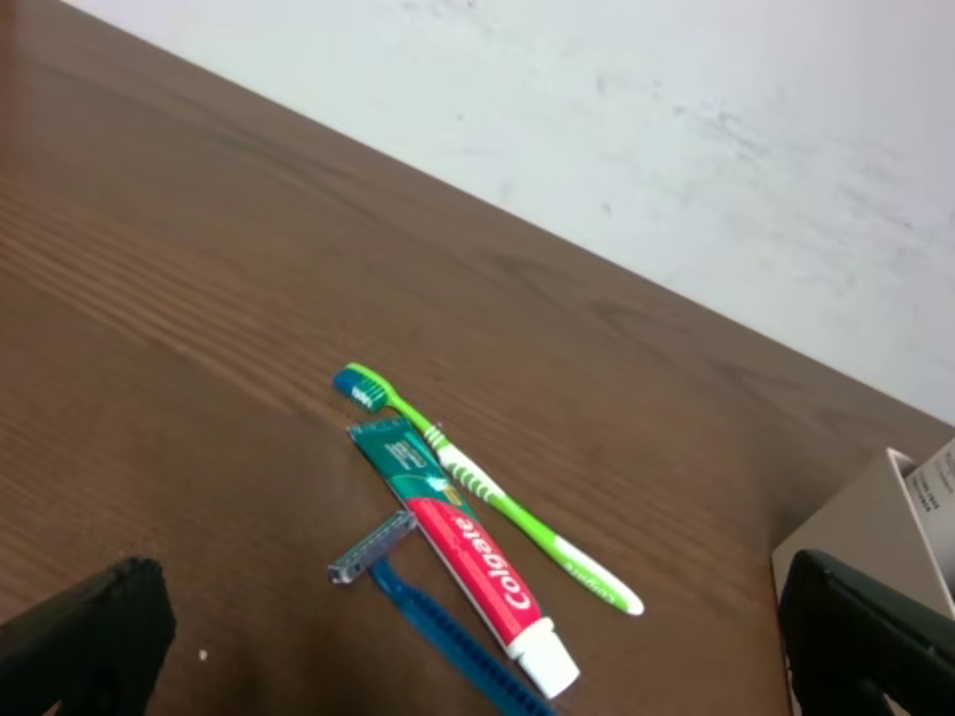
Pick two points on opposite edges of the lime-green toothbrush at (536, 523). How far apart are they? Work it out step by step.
Actual size ≈ 18.6 cm
Edge pixels: (343, 369), (643, 609)
Size in pixels = √((643 - 343)² + (609 - 369)²) = 384 px
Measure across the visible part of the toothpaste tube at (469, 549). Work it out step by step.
Actual size ≈ 2.1 cm
Edge pixels: (448, 565), (489, 536)
Size in pixels = √((489 - 448)² + (565 - 536)²) = 50 px
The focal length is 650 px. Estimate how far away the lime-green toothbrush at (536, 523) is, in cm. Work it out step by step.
Distance from the camera = focal length · actual size / size in pixels = 650 · 18.6 / 384 = 31.5 cm
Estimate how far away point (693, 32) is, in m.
0.487
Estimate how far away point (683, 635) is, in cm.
29.8
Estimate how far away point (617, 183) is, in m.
0.562
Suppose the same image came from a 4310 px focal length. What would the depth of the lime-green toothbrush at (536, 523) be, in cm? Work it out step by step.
Distance from the camera = focal length · actual size / size in pixels = 4310 · 18.6 / 384 = 208.8 cm
